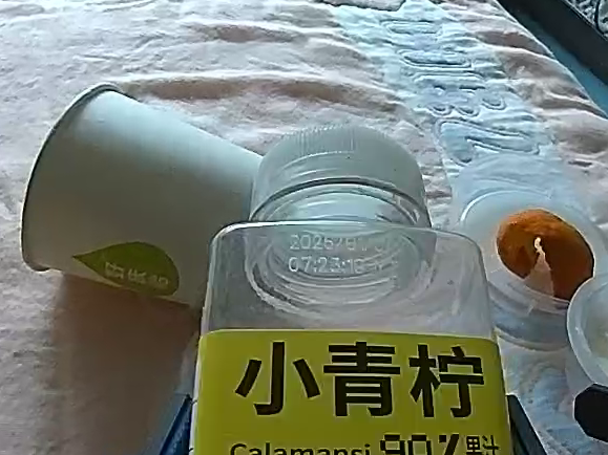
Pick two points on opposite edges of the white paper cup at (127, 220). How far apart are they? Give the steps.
Actual size ≈ 6.0 cm
Edge pixels: (102, 280), (173, 114)
Size in pixels = sqrt((173 - 102)^2 + (280 - 114)^2) = 181 px
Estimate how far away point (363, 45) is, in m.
0.39
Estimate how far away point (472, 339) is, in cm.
10.5
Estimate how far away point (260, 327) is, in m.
0.10
